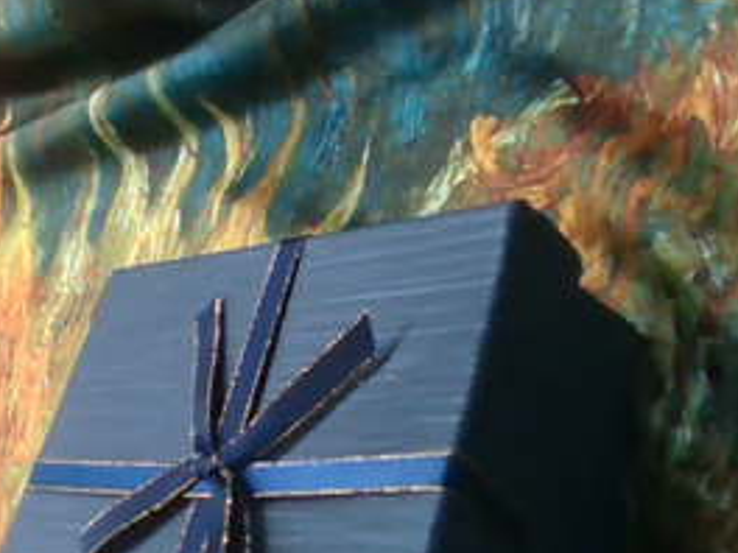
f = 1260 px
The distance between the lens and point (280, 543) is 29.9 cm.
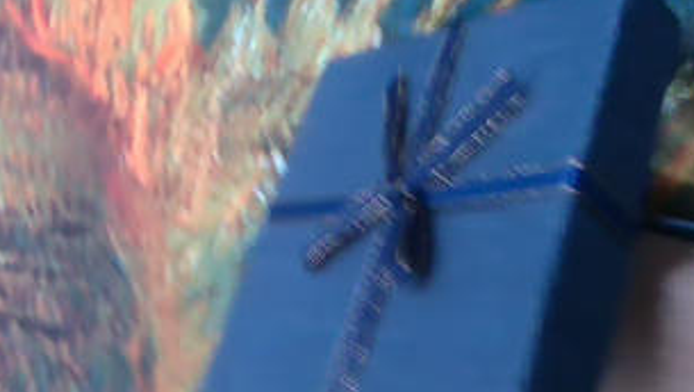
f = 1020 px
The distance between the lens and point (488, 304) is 30.8 cm.
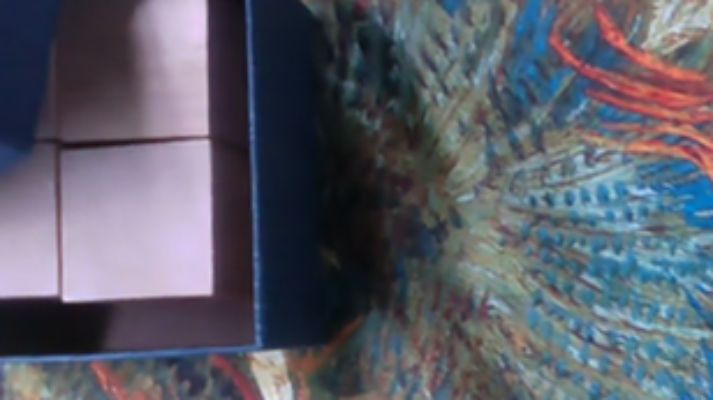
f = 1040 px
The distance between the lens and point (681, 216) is 41.1 cm.
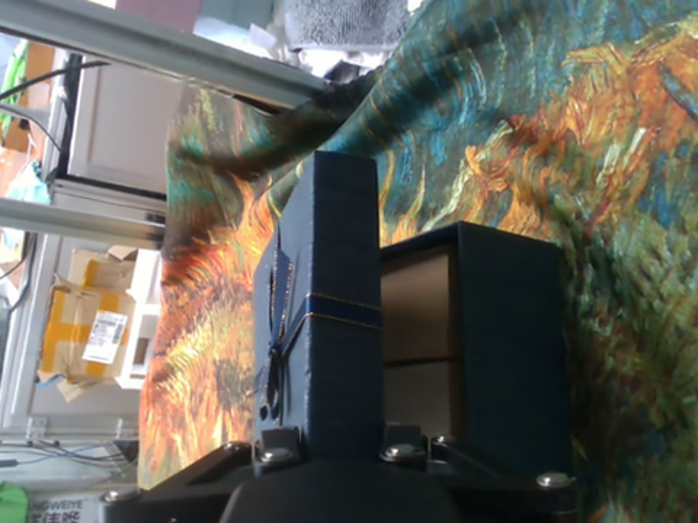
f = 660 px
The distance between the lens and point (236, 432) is 64.1 cm.
